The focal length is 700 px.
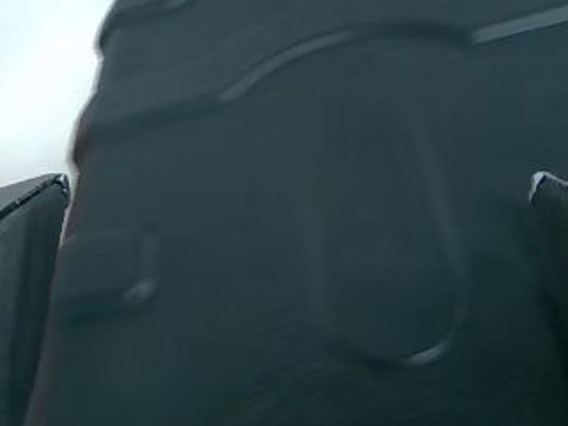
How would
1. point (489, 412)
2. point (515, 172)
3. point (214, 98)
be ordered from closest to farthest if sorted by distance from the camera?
1. point (489, 412)
2. point (515, 172)
3. point (214, 98)

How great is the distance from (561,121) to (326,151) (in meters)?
0.038

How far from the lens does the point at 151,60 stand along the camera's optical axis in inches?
5.97

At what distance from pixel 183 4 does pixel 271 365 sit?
9.9 cm

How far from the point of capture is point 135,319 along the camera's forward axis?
0.103 meters

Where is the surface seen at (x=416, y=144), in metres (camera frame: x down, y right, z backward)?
(-0.011, 0.022, -0.116)

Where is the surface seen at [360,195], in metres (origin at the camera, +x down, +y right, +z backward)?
(-0.003, 0.012, -0.111)

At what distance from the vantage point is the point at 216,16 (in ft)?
0.512

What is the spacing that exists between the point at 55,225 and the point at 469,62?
0.258ft

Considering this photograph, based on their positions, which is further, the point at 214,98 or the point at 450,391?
the point at 214,98

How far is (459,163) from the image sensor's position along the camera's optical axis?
0.111 m

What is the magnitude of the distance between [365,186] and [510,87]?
3.3 cm

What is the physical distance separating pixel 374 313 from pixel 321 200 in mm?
23

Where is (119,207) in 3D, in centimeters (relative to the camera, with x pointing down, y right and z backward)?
(-0.1, -2.9, -12.2)

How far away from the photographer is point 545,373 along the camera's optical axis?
0.291 feet

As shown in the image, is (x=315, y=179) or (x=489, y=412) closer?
(x=489, y=412)

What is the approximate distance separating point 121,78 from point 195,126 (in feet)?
0.092

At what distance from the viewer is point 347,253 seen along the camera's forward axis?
4.11 inches

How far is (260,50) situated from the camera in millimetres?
142

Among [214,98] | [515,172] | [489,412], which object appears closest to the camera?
[489,412]

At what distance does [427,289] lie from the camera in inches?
3.87

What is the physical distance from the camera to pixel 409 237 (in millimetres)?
104
